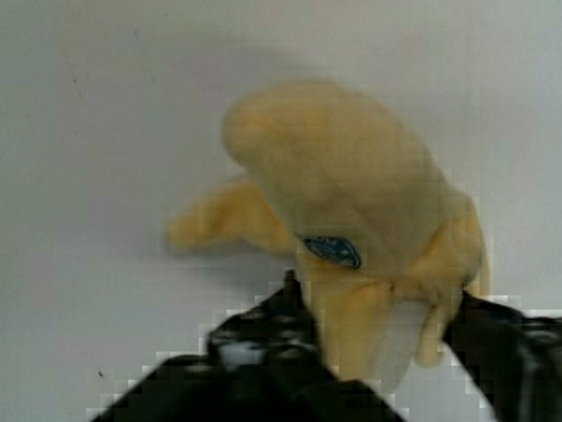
distance from camera to the spot at (x=322, y=146) = 0.151 meters
Distance (the spot at (x=513, y=354), the spot at (x=380, y=363)) = 0.045 meters
sensor-to-spot at (x=359, y=315) distance = 0.158 meters
farther one between the spot at (x=341, y=150) and the spot at (x=513, y=354) = the spot at (x=341, y=150)
the spot at (x=322, y=146) distance from the spot at (x=359, y=315) = 0.050 meters
